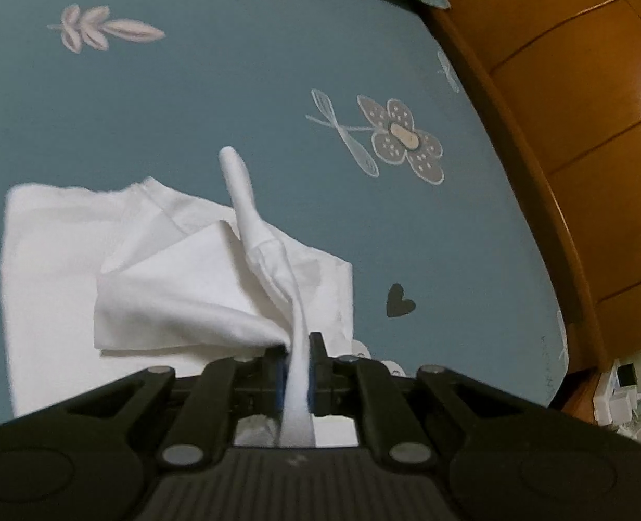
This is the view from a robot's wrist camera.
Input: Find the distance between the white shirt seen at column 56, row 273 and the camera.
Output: 21.4 centimetres
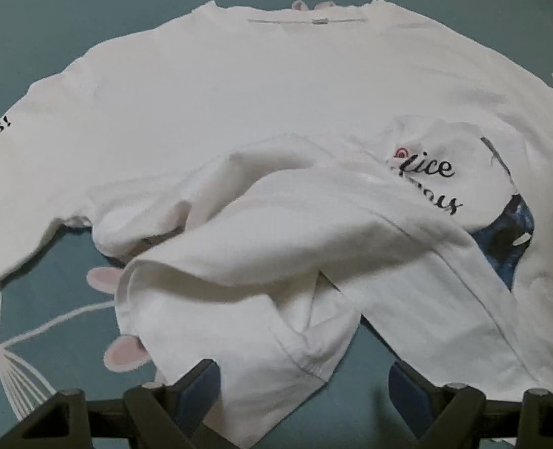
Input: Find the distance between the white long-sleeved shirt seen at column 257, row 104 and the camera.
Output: 27.9 centimetres
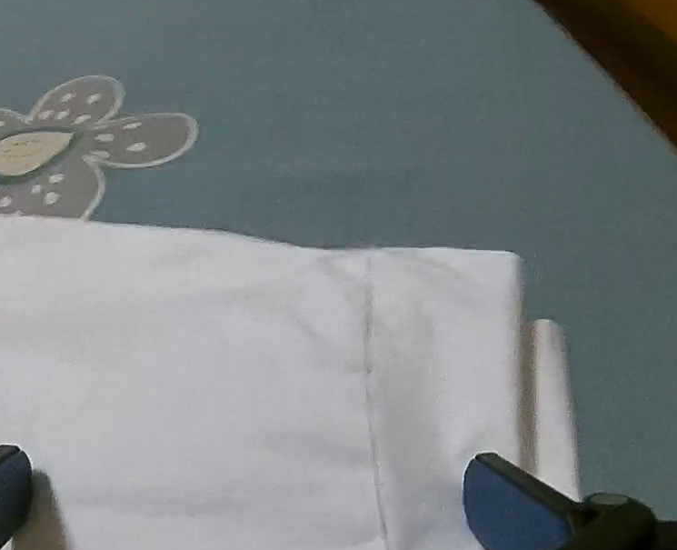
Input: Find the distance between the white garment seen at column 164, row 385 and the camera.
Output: 18.6 centimetres
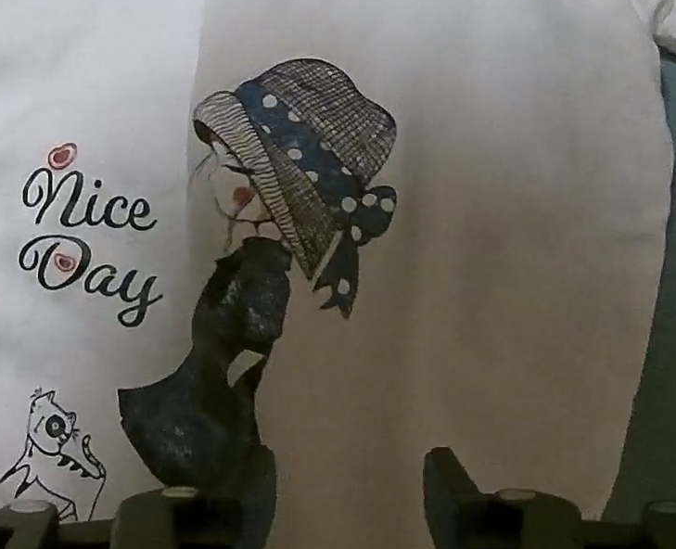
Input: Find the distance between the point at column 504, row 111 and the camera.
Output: 24.3 centimetres
